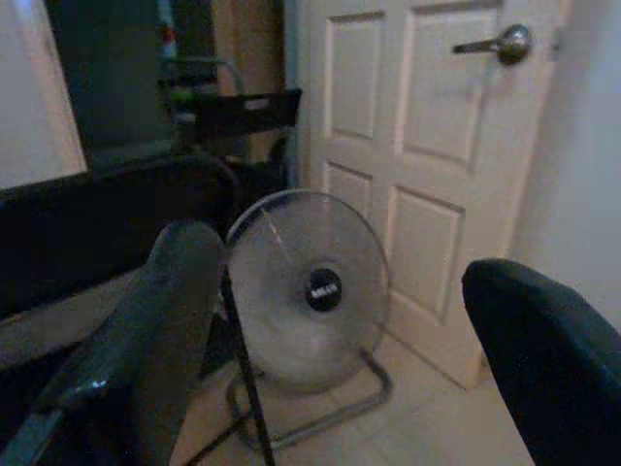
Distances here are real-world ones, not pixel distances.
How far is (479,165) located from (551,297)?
82.4 centimetres

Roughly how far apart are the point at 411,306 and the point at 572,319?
1057 millimetres

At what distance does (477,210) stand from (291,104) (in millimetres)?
634

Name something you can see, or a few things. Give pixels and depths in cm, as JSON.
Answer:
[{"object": "white panelled door", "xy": [428, 165], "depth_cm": 92.8}, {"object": "floor fan", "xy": [309, 292], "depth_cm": 79.9}]

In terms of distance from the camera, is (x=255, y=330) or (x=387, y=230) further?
(x=387, y=230)

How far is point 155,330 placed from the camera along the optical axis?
0.210ft

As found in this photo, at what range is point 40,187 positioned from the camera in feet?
1.239

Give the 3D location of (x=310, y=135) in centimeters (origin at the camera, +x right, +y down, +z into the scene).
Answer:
(-1.6, -30.6, 126.4)

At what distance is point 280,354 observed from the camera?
78.1 cm

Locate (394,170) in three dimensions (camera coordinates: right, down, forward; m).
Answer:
(0.202, -0.156, 1.014)

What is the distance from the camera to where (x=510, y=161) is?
772mm

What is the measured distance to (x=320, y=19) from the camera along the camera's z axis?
109.4 centimetres

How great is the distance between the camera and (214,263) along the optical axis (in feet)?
0.309

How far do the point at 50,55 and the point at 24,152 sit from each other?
0.717 ft

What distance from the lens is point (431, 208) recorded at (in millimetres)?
952

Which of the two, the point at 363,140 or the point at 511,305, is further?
the point at 363,140

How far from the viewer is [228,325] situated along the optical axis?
0.680 meters

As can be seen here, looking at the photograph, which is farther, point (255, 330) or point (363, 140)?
point (363, 140)
